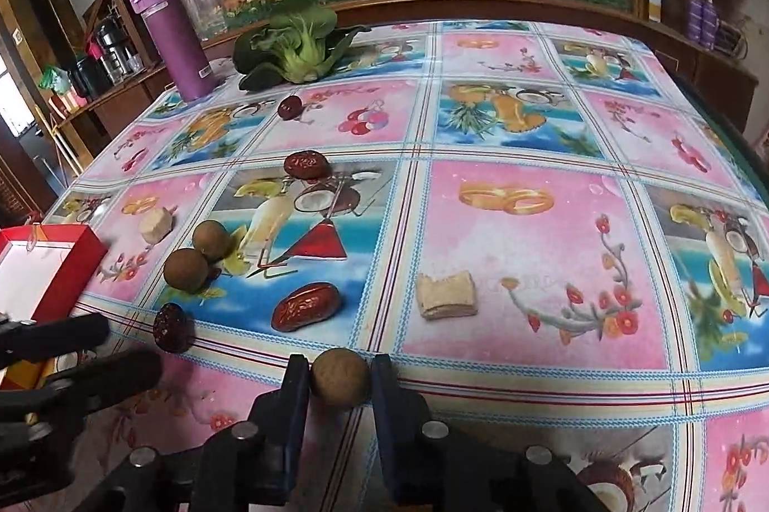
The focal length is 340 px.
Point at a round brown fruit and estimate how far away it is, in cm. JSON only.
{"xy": [339, 377], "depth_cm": 11.2}
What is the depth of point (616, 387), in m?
0.096
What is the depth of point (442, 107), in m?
0.244
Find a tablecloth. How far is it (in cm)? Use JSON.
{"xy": [511, 245], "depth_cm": 15.0}
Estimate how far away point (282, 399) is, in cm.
9.4
